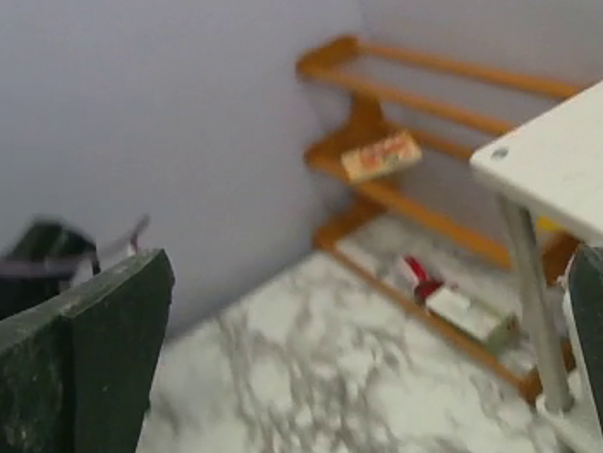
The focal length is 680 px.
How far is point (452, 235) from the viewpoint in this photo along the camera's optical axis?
0.782 meters

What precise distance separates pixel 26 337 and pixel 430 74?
85.8cm

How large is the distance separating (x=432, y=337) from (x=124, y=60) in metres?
0.539

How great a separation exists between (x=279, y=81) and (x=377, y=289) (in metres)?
0.338

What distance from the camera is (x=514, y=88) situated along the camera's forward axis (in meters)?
0.741

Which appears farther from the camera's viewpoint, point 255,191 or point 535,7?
point 255,191

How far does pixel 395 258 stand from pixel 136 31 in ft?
1.587

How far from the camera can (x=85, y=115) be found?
36.35 inches

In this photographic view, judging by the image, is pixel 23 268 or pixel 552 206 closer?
pixel 552 206

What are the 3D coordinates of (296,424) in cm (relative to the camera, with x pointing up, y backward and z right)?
(-23.9, -84.7, -0.4)

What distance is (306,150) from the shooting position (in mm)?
1060

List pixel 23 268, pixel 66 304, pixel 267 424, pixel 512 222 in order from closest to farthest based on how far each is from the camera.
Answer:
pixel 66 304, pixel 512 222, pixel 23 268, pixel 267 424

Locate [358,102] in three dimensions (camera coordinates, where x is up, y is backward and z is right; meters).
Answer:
(0.195, -1.050, 0.089)

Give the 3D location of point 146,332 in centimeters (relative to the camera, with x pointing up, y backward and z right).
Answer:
(-2.0, -14.0, -3.0)

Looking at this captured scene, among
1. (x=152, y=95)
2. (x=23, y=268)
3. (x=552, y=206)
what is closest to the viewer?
(x=552, y=206)

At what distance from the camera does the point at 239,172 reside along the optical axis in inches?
40.65

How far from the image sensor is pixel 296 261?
1.129 meters

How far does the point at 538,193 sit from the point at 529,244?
9.4cm

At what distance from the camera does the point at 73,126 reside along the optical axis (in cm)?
92.3

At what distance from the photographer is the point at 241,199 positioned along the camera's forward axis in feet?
3.447

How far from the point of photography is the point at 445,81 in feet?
2.893

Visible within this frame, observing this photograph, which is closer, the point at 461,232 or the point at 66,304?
the point at 66,304

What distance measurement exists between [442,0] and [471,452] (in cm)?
52.0
